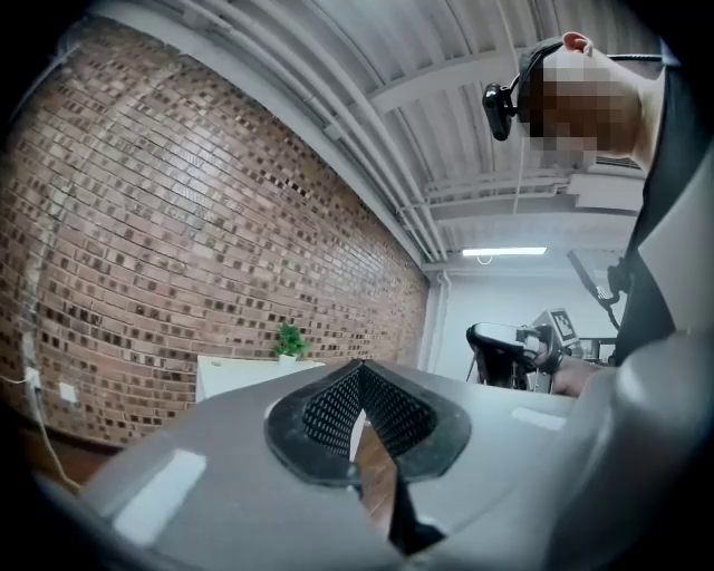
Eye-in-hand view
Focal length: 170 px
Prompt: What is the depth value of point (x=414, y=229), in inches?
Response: It's roughly 89.3 in from the lens.

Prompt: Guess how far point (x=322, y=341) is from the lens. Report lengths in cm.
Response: The camera is 133.3 cm from point (x=322, y=341).

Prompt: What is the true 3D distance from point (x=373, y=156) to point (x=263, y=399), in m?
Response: About 1.674 m, straight-line.

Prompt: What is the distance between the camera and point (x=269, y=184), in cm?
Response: Its depth is about 92.8 cm.

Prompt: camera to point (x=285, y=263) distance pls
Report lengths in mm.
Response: 1062 mm from the camera.

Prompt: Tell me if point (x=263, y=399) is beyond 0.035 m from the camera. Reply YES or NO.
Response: YES

